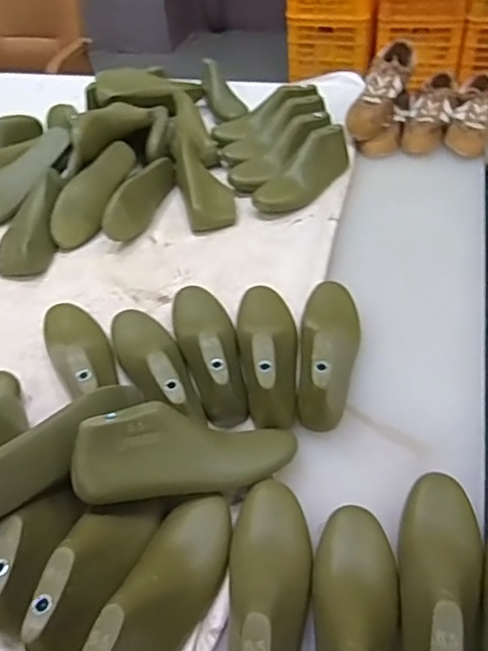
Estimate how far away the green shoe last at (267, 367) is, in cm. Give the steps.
Endpoints: (267, 287), (267, 428)
Actual span ≈ 17.7 cm
Span in the image = 428 − 287 = 141 px
Focal length ≈ 590 px
Distance from the camera = focal length × actual span / span in the image = 590 × 17.7 / 141 = 74.1 cm
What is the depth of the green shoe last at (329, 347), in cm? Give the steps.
Endpoints: (335, 282), (318, 432)
Actual span ≈ 19.0 cm
Span in the image = √((335 − 318)² + (432 − 282)²) = 151 px
Distance from the camera = focal length × actual span / span in the image = 590 × 19.0 / 151 = 74.2 cm
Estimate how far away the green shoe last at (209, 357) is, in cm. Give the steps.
Endpoints: (186, 287), (240, 424)
Actual span ≈ 18.8 cm
Span in the image = √((240 − 186)² + (424 − 287)²) = 147 px
Distance from the camera = focal length × actual span / span in the image = 590 × 18.8 / 147 = 75.5 cm
